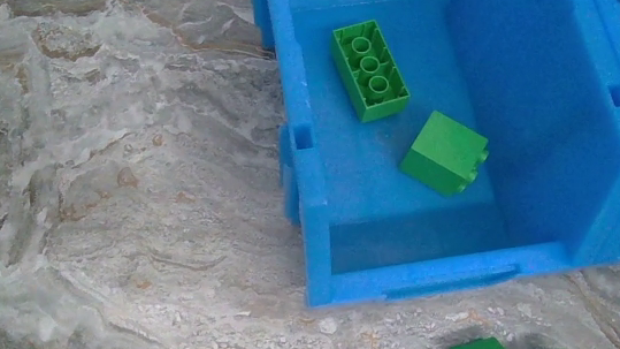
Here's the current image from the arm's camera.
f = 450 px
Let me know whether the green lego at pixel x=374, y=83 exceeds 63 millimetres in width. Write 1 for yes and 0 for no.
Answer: 0
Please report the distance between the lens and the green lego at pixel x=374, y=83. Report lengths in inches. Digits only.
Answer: 12.0
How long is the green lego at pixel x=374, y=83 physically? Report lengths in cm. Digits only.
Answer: 7.0
